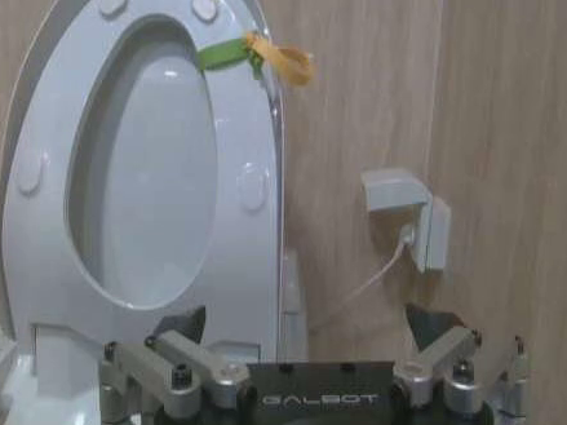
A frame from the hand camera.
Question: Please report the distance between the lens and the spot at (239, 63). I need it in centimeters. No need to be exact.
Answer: About 56 centimeters.

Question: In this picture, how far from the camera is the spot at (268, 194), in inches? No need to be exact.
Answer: It's roughly 20 inches from the lens.

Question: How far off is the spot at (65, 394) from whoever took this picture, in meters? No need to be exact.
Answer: That's 0.61 meters.

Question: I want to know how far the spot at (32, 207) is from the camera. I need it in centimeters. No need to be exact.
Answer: Looks like 55 centimeters.

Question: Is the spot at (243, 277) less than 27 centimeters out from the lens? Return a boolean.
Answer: False

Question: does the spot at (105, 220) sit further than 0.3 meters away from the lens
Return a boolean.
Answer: True

